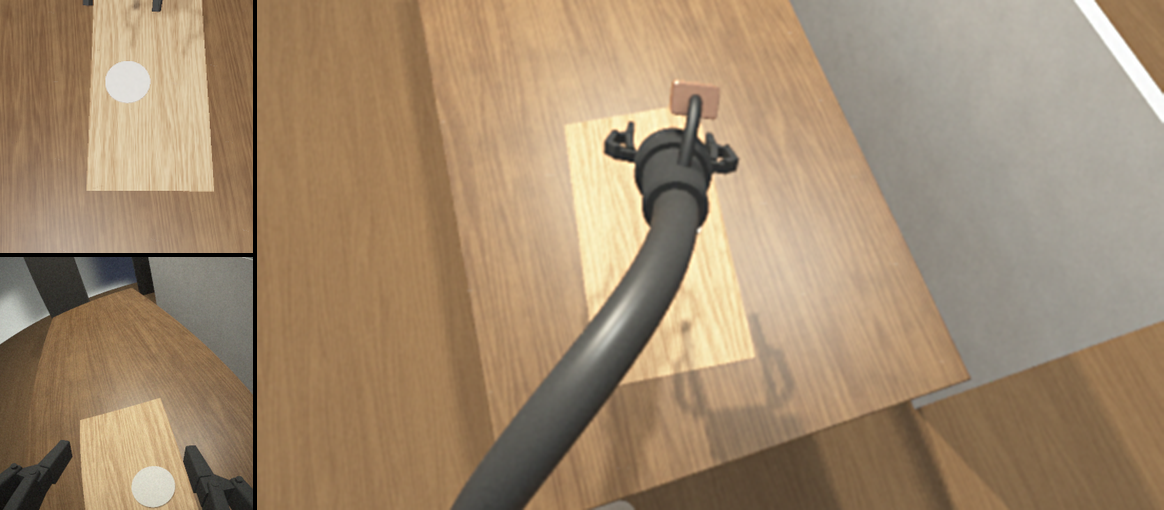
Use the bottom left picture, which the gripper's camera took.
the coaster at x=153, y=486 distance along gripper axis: 0.138m.
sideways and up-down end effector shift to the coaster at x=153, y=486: Right 0.035m and down 0.181m.
